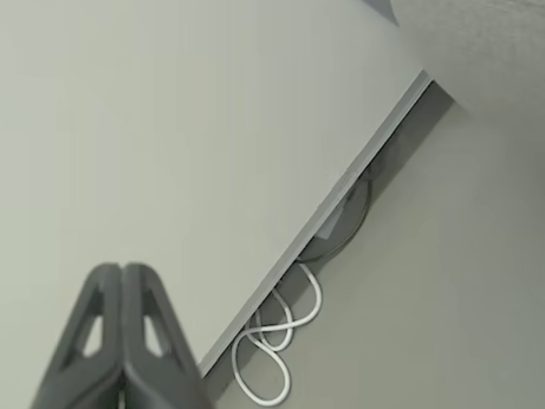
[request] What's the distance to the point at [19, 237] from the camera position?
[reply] 655 millimeters, roughly.
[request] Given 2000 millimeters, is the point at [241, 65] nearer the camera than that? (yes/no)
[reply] yes
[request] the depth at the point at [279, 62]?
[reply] 689 millimeters, roughly.
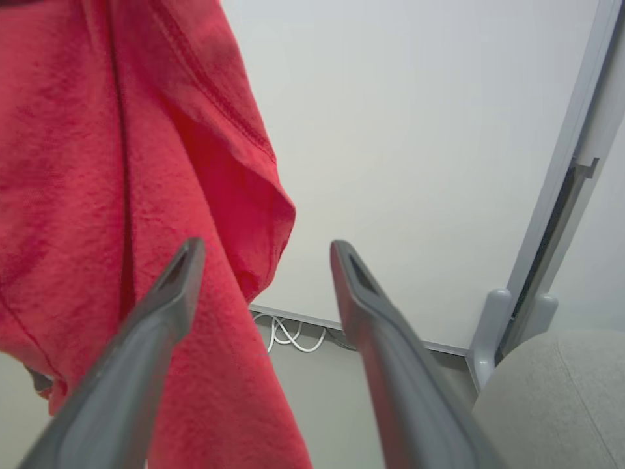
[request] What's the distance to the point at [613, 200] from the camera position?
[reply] 565 millimeters, roughly.
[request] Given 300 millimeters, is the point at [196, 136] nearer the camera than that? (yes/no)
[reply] yes
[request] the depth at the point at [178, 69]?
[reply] 102 millimeters, roughly.
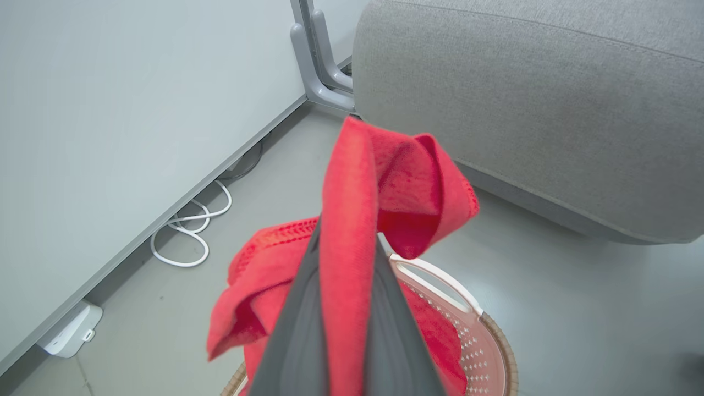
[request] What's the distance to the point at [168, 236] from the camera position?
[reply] 585 millimeters, roughly.
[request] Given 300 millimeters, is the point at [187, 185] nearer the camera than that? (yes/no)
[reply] no
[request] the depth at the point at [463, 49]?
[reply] 336 millimeters, roughly.
